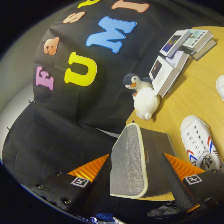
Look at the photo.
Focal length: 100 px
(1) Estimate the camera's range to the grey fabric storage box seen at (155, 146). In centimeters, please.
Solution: 27.0
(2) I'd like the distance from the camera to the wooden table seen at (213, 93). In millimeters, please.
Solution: 191
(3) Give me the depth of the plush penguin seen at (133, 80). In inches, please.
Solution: 21.7
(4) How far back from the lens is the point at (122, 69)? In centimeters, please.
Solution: 74.1
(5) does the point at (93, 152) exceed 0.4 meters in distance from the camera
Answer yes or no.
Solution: yes
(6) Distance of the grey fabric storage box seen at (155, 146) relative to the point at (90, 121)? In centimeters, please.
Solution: 101.3
